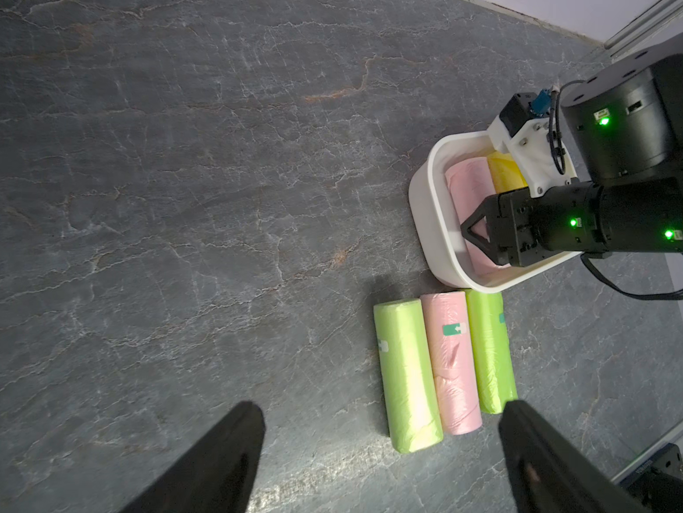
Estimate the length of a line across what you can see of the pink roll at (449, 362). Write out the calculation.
True size ≈ 4.6 cm
Opposite edges: (431, 366), (473, 359)
Apparent size = √((473 - 431)² + (366 - 359)²) = 43 px
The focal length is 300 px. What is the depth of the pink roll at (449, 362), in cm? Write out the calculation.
Distance = focal length × true size / apparent size = 300 × 4.6 / 43 = 32.1 cm
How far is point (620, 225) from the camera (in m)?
0.201
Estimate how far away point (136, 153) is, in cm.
25.3
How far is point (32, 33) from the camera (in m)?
0.237
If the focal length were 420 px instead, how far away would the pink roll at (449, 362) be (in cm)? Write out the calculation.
Distance = focal length × true size / apparent size = 420 × 4.6 / 43 = 44.9 cm
